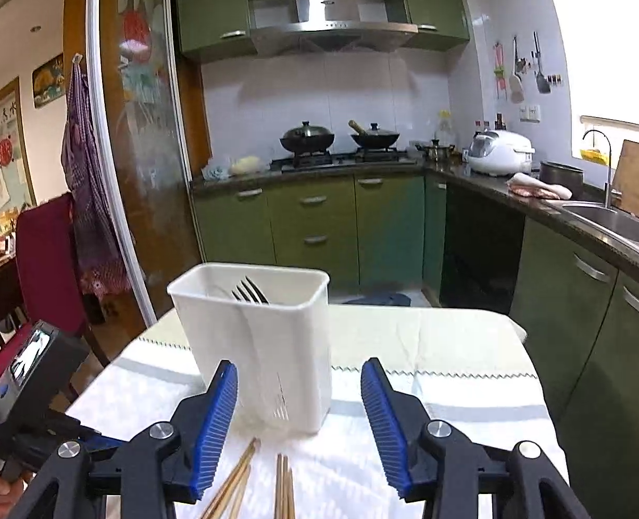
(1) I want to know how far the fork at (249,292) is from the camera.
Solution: about 0.30 m
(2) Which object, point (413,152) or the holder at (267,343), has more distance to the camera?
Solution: point (413,152)
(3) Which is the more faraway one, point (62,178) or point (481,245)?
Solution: point (62,178)
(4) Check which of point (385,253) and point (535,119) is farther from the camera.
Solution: point (385,253)
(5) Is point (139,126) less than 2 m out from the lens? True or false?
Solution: true
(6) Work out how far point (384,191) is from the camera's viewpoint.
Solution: about 1.71 m
